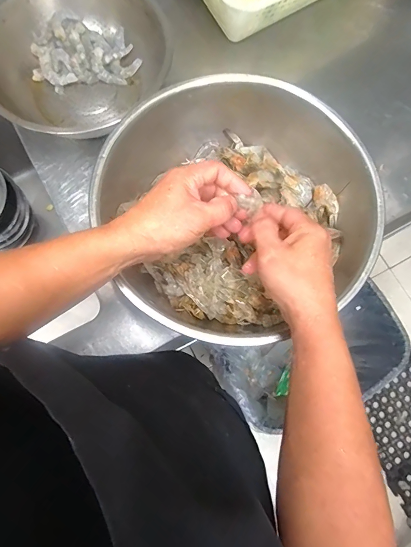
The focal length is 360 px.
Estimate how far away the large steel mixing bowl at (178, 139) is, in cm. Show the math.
Edges: (88, 209), (384, 209)
Physical size ≈ 38.4 cm
Size in pixels = 384 - 88 = 296 px
Distance = focal length × physical size / size in pixels = 360 × 38.4 / 296 = 46.7 cm
